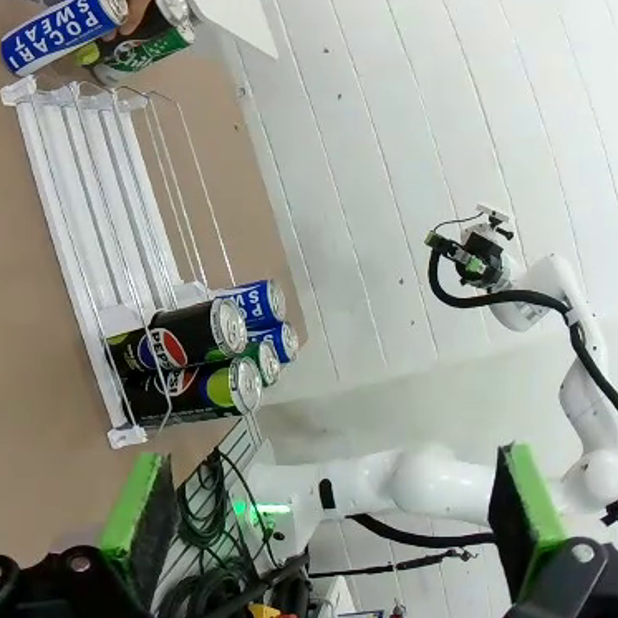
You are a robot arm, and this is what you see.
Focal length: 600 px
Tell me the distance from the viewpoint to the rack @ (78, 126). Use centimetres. about 64.3 centimetres
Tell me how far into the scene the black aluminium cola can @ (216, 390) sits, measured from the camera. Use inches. about 21.6 inches
